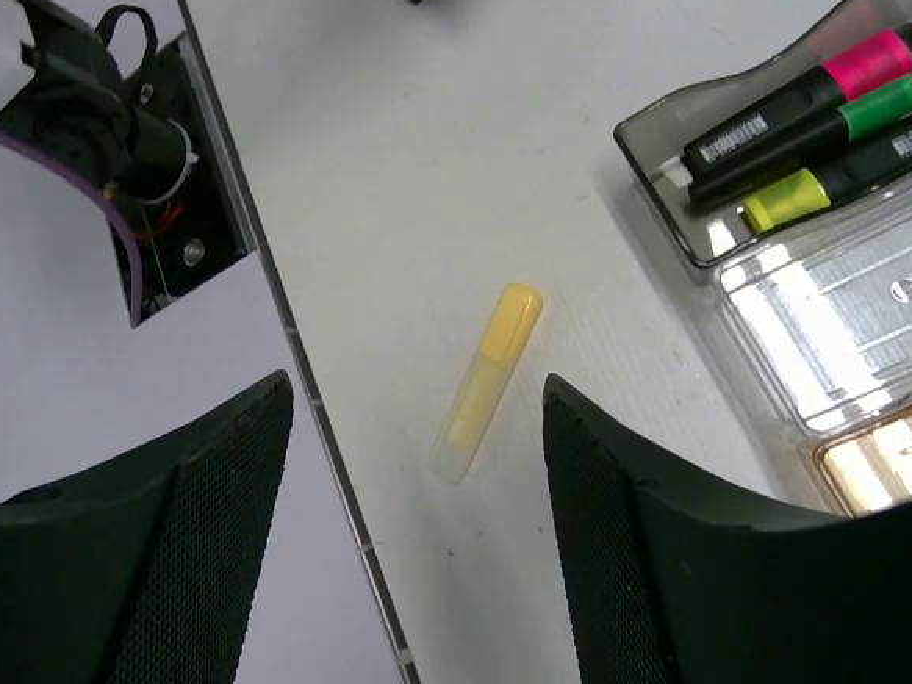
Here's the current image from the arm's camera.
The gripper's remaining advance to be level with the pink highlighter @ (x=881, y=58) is 20 cm.
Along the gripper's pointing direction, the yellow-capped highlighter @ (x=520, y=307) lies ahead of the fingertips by 14 cm.
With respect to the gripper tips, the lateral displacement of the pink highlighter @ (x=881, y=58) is 21 cm to the right.
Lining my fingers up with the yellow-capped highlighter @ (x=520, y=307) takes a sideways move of 5 cm to the right.
